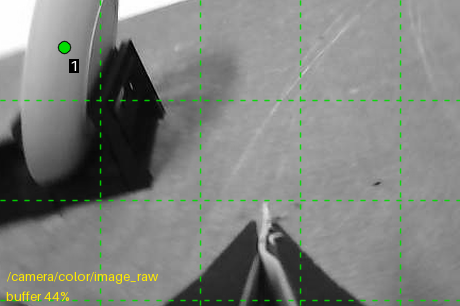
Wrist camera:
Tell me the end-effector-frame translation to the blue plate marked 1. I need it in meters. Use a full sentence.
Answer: To touch the blue plate marked 1, the robot must shift its gripper 0.123 m to the left, 0.019 m up and 0.183 m forward.
